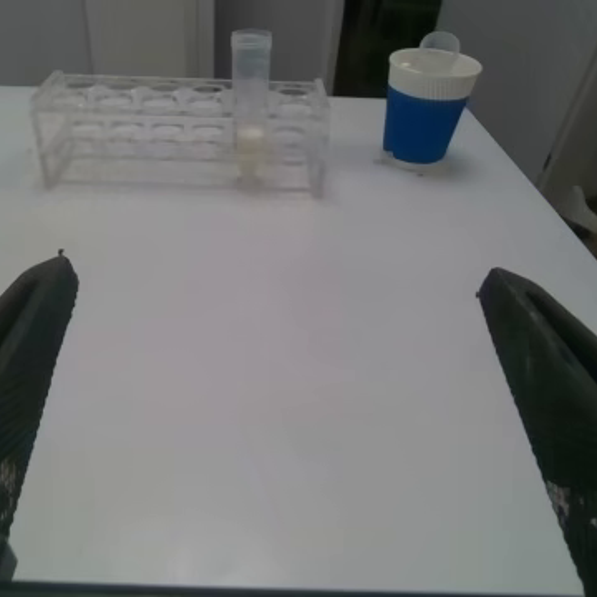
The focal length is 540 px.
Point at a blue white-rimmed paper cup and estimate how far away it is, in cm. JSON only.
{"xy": [430, 92], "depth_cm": 45.1}
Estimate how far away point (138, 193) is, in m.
0.452
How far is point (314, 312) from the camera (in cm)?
34.4
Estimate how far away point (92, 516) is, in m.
0.237
